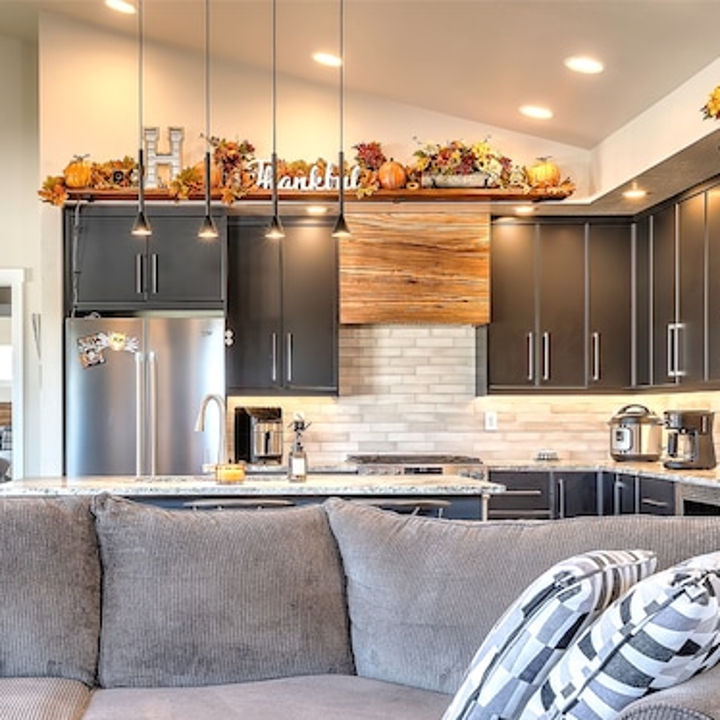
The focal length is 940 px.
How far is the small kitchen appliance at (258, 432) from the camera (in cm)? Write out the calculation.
Opposite edges: (258, 406), (258, 463)
Real size ≈ 34.5 cm
Apparent size = 463 - 406 = 57 px
Depth = focal length * real size / apparent size = 940 * 34.5 / 57 = 568.9 cm
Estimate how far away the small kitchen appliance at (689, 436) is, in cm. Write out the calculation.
Opposite edges: (689, 410), (689, 469)
Real size ≈ 29.7 cm
Apparent size = 469 - 410 = 59 px
Depth = focal length * real size / apparent size = 940 * 29.7 / 59 = 473.2 cm
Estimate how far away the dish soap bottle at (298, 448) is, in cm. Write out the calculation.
Opposite edges: (298, 414), (297, 481)
Real size ≈ 28.4 cm
Apparent size = sqrt((298 - 297)^2 + (481 - 414)^2) = 67 px
Depth = focal length * real size / apparent size = 940 * 28.4 / 67 = 398.4 cm
